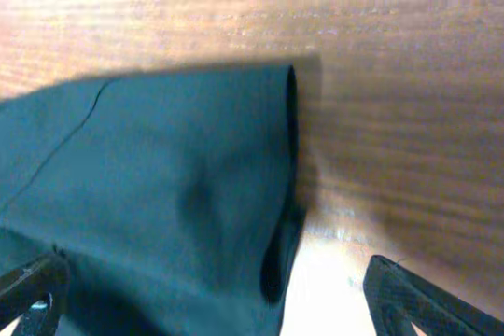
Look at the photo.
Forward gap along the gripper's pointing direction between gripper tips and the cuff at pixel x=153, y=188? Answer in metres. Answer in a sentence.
Ignoring sideways offset, the cuff at pixel x=153, y=188 is ahead of the fingertips along the gripper's pointing direction by 0.060 m.

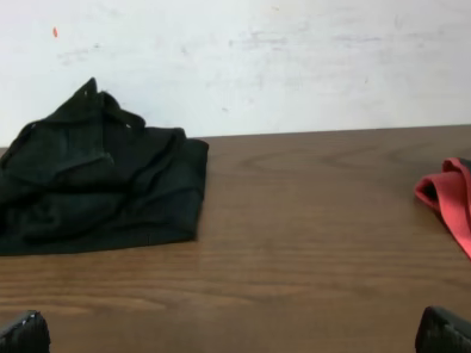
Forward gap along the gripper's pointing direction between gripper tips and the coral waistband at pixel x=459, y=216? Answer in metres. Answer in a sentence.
Ignoring sideways offset, the coral waistband at pixel x=459, y=216 is ahead of the fingertips along the gripper's pointing direction by 0.271 m.

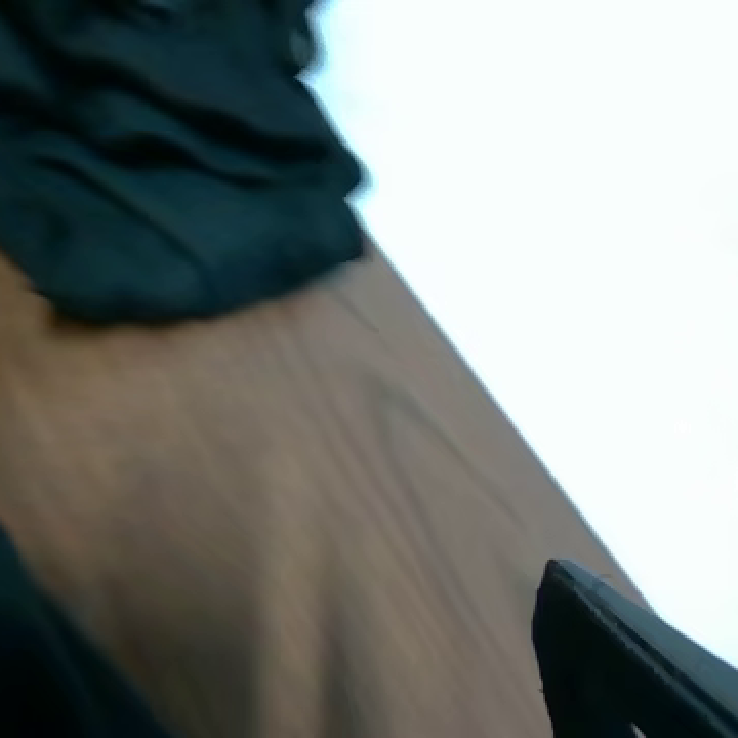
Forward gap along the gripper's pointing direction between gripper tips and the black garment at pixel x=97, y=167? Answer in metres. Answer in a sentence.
Ignoring sideways offset, the black garment at pixel x=97, y=167 is ahead of the fingertips along the gripper's pointing direction by 0.157 m.

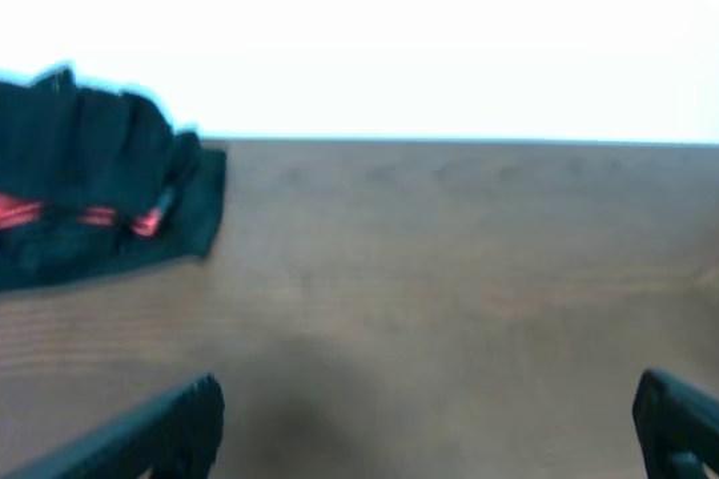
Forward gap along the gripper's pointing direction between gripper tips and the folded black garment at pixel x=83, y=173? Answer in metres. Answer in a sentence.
Ignoring sideways offset, the folded black garment at pixel x=83, y=173 is ahead of the fingertips along the gripper's pointing direction by 0.274 m.

